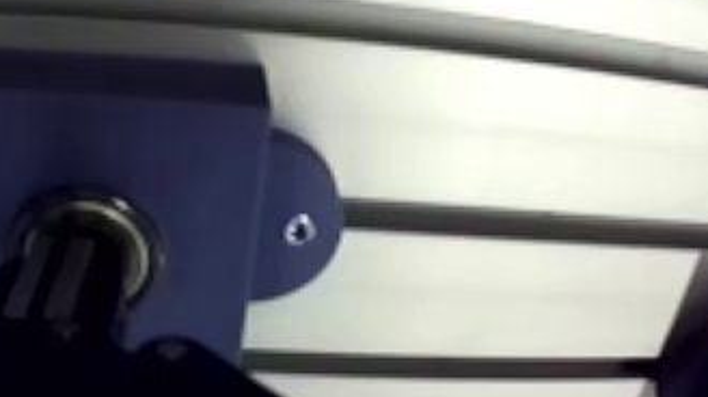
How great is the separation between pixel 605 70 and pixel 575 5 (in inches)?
0.83

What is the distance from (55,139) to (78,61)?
21mm

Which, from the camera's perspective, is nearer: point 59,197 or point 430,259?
point 59,197

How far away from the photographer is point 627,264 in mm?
233

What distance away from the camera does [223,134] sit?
0.168 meters

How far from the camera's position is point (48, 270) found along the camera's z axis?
0.149 metres

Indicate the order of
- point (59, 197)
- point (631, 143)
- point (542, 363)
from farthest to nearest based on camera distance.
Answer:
point (542, 363)
point (631, 143)
point (59, 197)

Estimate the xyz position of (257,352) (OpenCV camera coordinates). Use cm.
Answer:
(-2.8, 4.5, 23.8)

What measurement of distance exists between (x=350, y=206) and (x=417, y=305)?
3.5 cm

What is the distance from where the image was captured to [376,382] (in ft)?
0.791

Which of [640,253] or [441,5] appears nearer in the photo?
[441,5]

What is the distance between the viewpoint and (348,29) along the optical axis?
0.192m

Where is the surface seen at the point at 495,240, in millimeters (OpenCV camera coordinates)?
(38, 11, 222)

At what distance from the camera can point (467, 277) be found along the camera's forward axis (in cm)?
22.6

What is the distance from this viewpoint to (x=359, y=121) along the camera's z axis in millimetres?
198

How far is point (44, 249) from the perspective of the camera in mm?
158

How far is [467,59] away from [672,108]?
0.062 meters

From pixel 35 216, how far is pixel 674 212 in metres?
0.171

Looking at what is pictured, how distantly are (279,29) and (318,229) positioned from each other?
0.049 meters

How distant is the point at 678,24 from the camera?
0.198 meters

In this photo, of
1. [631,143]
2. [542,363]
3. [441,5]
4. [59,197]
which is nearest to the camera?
[59,197]

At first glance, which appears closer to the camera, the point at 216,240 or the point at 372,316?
the point at 216,240

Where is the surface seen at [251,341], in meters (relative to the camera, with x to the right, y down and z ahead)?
(-0.028, 0.040, 0.226)
